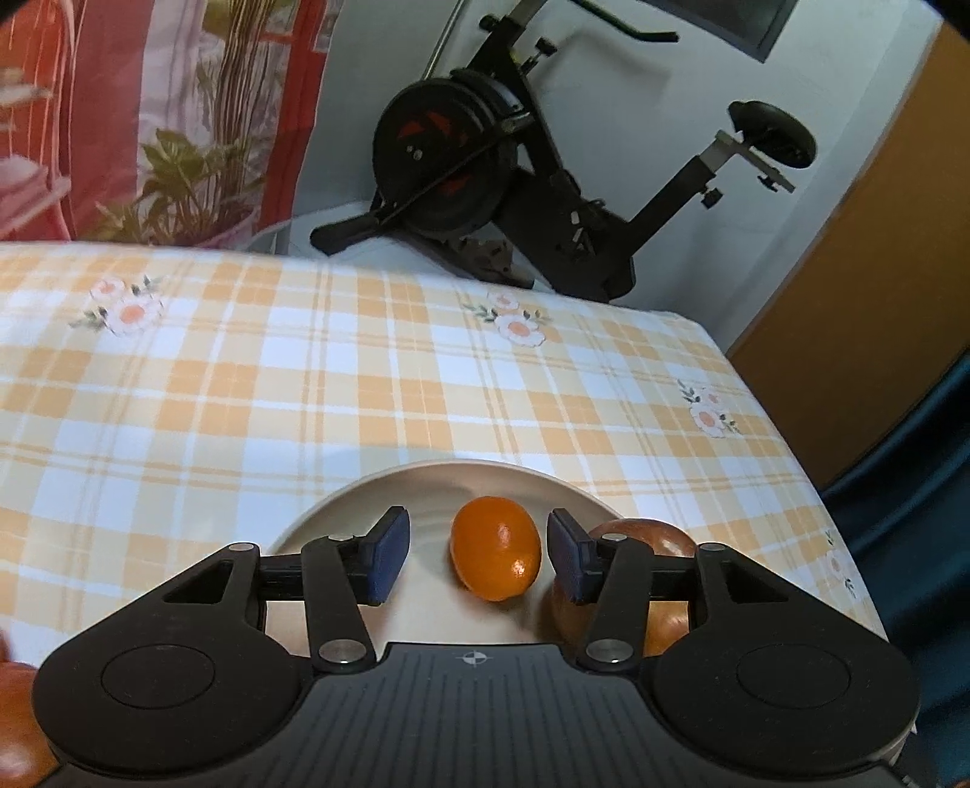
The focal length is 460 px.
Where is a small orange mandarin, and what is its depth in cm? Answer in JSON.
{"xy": [496, 548], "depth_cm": 16.0}
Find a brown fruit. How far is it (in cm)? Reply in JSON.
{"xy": [668, 625], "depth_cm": 13.6}
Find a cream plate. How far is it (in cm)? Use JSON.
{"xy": [429, 605], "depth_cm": 16.8}
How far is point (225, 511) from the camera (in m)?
0.168
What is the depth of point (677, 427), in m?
0.316
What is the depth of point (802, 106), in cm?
71.1
